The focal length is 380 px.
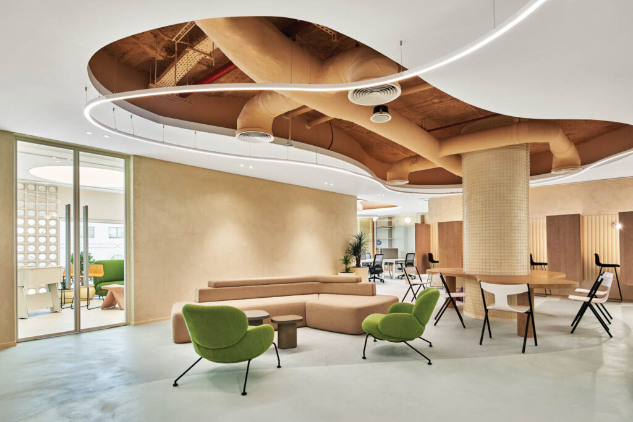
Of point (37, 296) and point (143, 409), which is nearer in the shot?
point (143, 409)

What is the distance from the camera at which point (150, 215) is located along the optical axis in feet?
24.4

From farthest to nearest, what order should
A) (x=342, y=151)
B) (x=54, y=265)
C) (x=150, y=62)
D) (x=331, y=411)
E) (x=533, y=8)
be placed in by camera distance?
(x=342, y=151) > (x=54, y=265) > (x=150, y=62) > (x=331, y=411) > (x=533, y=8)

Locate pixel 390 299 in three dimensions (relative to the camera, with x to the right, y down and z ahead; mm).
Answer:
(1281, 1544, 6625)

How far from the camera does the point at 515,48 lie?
3.20 meters

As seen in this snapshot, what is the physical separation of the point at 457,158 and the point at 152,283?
6936mm

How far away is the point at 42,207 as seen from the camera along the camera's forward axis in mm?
6312

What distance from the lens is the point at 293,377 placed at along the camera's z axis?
4.14 m

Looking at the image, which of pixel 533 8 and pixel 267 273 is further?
pixel 267 273

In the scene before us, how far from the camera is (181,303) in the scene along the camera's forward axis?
247 inches

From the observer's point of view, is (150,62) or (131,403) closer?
(131,403)

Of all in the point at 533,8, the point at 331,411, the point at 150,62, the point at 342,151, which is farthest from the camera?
the point at 342,151

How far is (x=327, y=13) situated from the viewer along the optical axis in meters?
2.80

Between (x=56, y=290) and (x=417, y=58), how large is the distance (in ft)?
21.8

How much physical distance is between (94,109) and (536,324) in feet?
25.3

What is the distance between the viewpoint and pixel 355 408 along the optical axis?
338cm

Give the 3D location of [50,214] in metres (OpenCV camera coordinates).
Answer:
(-4.45, 0.05, 6.38)

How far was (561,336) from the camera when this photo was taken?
5914mm

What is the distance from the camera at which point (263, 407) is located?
3.42m

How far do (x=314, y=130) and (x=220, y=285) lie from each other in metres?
3.57

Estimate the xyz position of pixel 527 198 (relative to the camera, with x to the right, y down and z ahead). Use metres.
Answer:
(4.02, -0.25, 7.28)

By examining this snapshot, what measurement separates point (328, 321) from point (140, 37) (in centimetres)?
482

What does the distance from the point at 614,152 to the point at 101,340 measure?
10558 millimetres
